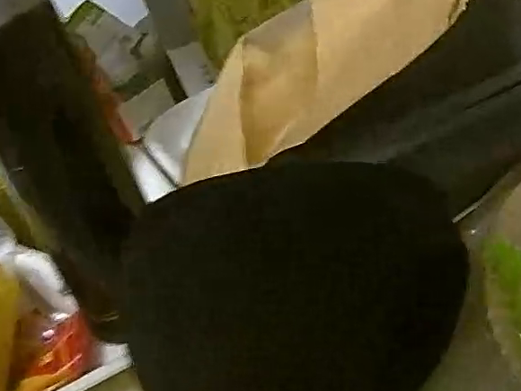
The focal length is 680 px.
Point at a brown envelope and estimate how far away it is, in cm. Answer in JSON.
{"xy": [337, 55], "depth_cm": 30.6}
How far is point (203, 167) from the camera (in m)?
0.34
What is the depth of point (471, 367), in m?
0.27
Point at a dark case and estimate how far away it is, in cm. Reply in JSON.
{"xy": [507, 82], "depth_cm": 30.3}
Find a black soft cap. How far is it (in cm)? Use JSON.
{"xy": [292, 315], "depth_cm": 23.1}
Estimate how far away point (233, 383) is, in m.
0.24
